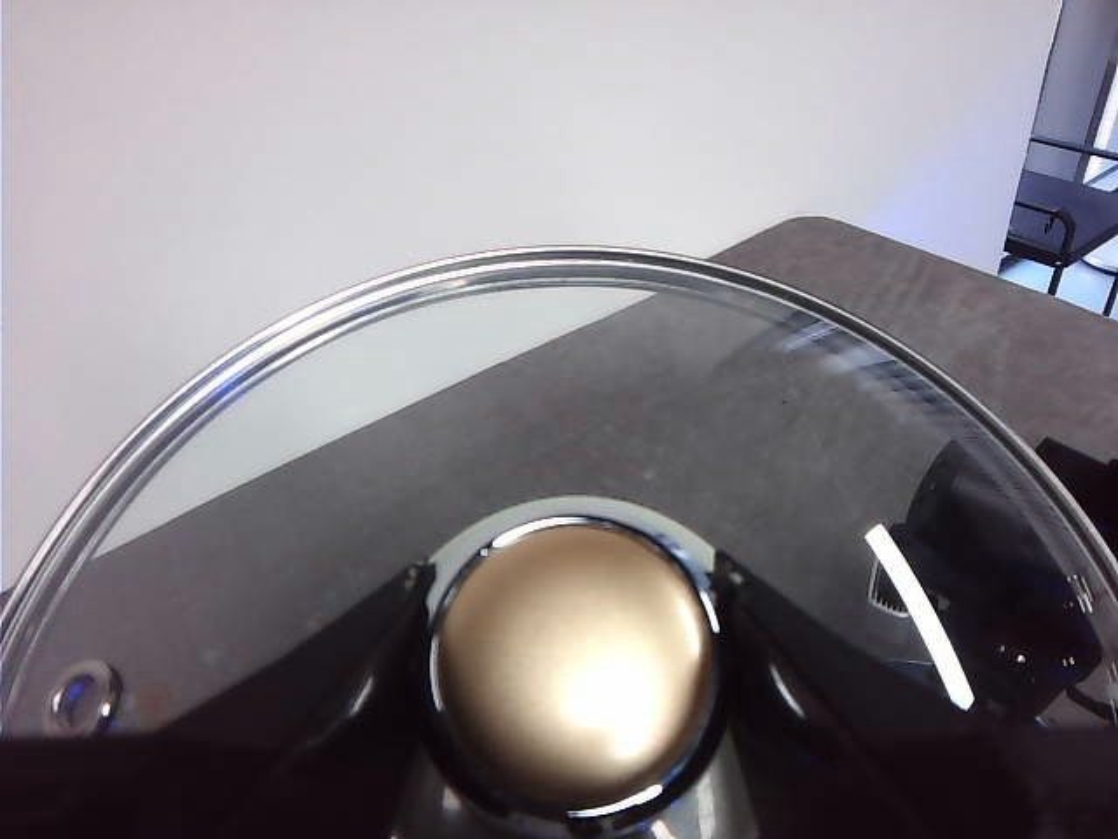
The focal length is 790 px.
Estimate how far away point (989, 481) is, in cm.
19.6
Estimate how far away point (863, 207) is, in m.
1.256
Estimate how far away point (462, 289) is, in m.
0.198
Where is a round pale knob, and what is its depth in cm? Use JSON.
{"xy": [572, 659], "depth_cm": 10.4}
